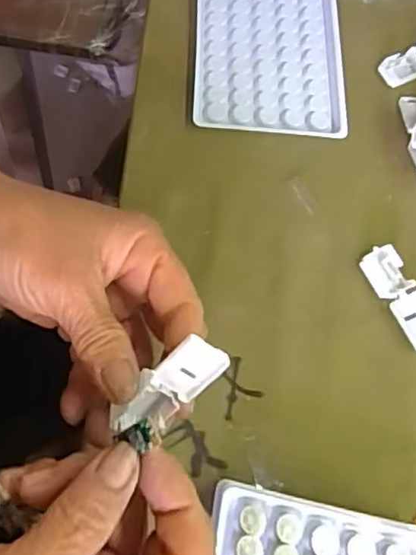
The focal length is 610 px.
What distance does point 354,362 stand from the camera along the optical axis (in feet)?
1.136

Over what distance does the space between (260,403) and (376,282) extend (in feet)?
0.299

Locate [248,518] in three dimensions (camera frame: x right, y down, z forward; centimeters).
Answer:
(1.6, 10.0, 29.9)

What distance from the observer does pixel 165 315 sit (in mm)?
278

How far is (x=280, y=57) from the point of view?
15.11 inches

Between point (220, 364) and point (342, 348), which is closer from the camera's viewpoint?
point (220, 364)

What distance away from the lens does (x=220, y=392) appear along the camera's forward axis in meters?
0.333

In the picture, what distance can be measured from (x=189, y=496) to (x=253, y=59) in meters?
0.260

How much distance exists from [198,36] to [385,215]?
160 mm

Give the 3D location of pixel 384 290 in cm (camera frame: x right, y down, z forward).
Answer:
(9.5, 0.4, 35.5)

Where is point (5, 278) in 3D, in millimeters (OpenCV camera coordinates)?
(-87, 0, 263)

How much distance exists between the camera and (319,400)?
0.339 m

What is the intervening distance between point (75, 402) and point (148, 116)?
0.559 feet

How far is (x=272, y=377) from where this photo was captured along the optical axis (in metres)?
0.340

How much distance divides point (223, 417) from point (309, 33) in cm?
24.3

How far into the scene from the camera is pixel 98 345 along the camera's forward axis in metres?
0.264

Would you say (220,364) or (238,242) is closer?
(220,364)

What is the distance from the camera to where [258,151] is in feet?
1.189

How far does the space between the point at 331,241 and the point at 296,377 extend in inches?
3.07

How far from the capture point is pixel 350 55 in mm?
389

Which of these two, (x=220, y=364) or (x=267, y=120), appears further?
(x=267, y=120)
